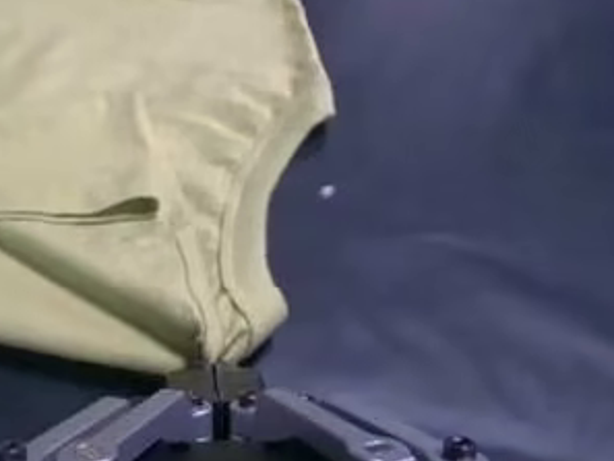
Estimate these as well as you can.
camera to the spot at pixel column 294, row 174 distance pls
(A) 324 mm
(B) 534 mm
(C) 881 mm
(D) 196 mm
A
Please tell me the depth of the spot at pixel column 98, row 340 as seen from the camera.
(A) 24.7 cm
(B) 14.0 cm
A
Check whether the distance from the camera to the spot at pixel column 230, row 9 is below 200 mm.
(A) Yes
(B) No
B
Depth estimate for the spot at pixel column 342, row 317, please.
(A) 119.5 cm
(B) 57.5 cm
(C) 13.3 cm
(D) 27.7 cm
D
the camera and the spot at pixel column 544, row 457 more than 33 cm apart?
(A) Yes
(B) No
B
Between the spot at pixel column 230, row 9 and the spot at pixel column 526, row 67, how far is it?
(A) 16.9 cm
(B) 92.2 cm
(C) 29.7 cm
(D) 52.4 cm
A
